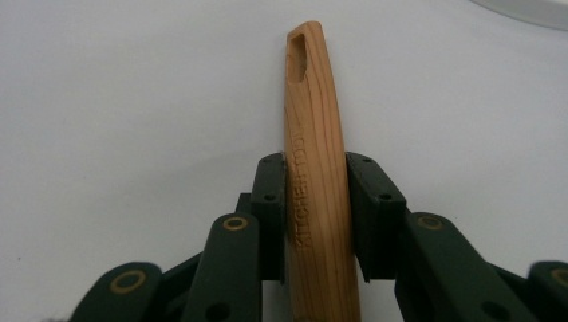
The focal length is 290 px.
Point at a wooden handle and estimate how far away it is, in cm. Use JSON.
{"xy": [322, 273], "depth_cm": 7.7}
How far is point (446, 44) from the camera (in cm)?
12.4
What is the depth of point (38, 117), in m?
0.116
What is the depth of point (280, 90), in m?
0.119
